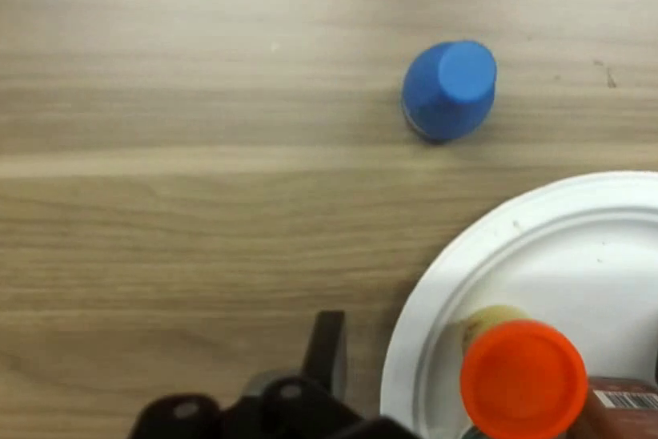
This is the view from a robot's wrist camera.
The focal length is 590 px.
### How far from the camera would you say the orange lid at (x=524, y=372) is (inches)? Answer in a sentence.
The estimated depth of the orange lid at (x=524, y=372) from the camera is 9.3 in.

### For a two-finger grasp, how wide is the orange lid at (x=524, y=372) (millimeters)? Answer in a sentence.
Edge to edge, the orange lid at (x=524, y=372) spans 51 mm.

